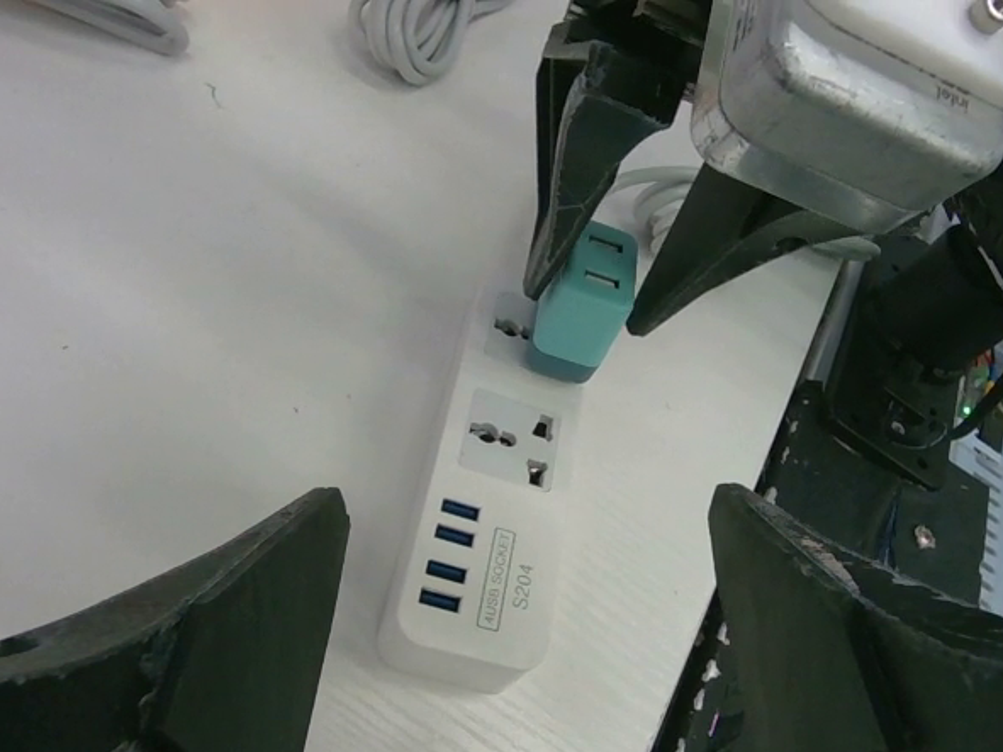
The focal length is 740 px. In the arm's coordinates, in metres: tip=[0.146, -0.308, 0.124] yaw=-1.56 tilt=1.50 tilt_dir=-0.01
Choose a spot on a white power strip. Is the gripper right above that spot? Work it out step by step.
White power strip: pixel (464, 635)
Going straight down, the gripper lands at: (438, 631)
Offset right in the image ≈ 0.008 m
Offset up in the image ≈ 0.000 m
Image right, in the arm's axes = (cos(yaw), sin(yaw)) = (cos(-1.56), sin(-1.56)) = (0.011, -1.000)
Image up, in the arm's axes = (-sin(yaw), cos(yaw)) = (1.000, 0.011)
Move = offset right × image right + offset up × image up = 0.008 × (0.011, -1.000) + 0.000 × (1.000, 0.011) = (0.000, -0.008) m
Goal = tip + move = (0.146, -0.308) + (0.000, -0.008) = (0.146, -0.316) m
Distance to move = √(0.000² + (-0.008)²) = 0.008 m
Lined up (within 0.02 m)? 0.008 < 0.02, so yes
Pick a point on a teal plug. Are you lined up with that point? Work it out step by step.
Teal plug: pixel (582, 309)
Going straight down, the gripper lands at: (438, 631)
Offset right in the image ≈ 0.033 m
Offset up in the image ≈ 0.099 m
Image right, in the arm's axes = (cos(yaw), sin(yaw)) = (cos(-1.56), sin(-1.56)) = (0.011, -1.000)
Image up, in the arm's axes = (-sin(yaw), cos(yaw)) = (1.000, 0.011)
Move = offset right × image right + offset up × image up = 0.033 × (0.011, -1.000) + 0.099 × (1.000, 0.011) = (0.099, -0.032) m
Goal = tip + move = (0.146, -0.308) + (0.099, -0.032) = (0.245, -0.340) m
Distance to move = √(0.099² + (-0.032)²) = 0.104 m
Lined up (within 0.02 m)? 0.104 ≥ 0.02, so no
